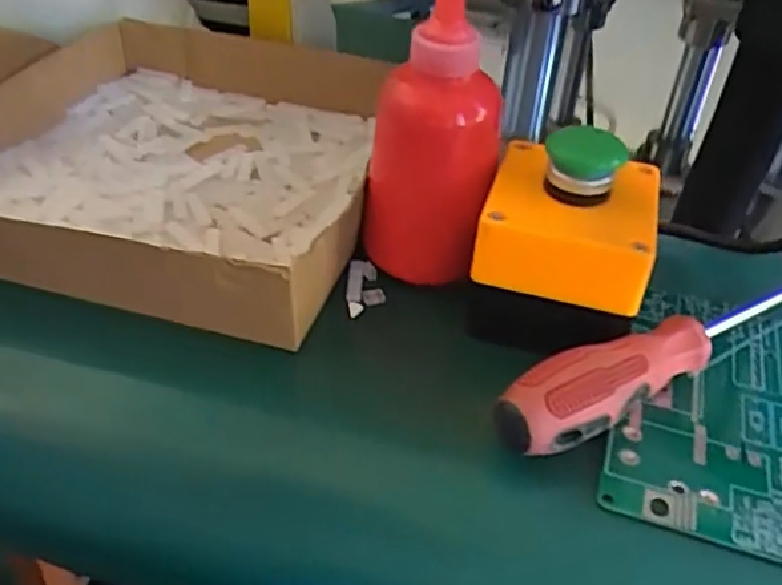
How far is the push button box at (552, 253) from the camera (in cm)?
33.1
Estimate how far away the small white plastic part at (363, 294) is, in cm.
36.9
